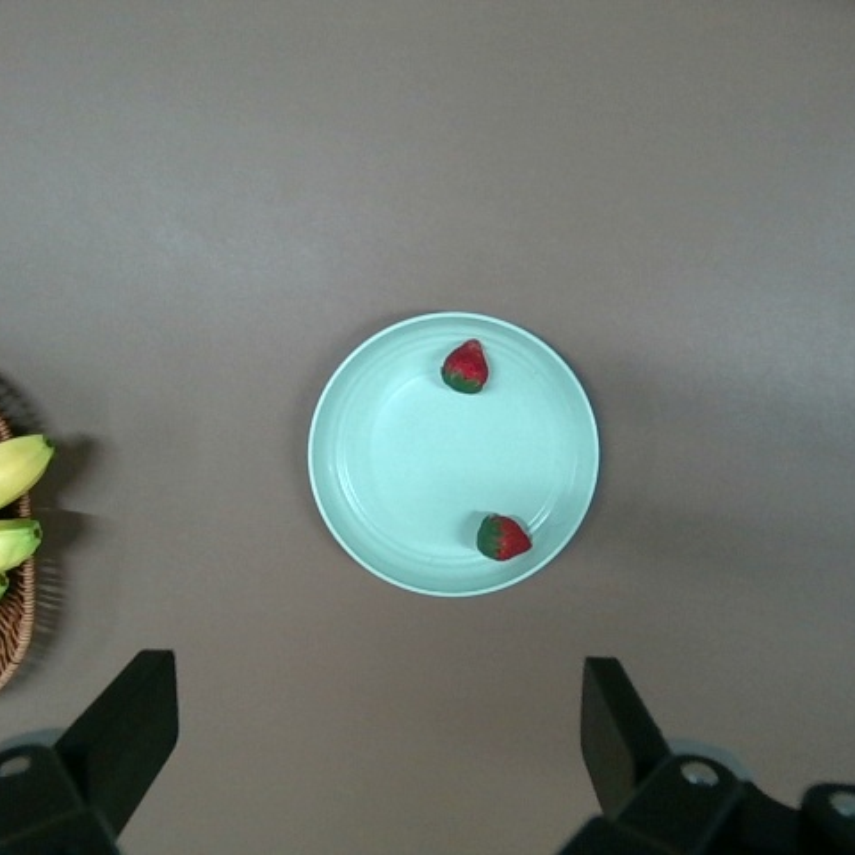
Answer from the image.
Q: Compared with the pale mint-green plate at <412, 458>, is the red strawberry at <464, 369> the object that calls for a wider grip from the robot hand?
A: no
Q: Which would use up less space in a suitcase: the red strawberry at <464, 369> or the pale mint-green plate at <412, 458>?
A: the red strawberry
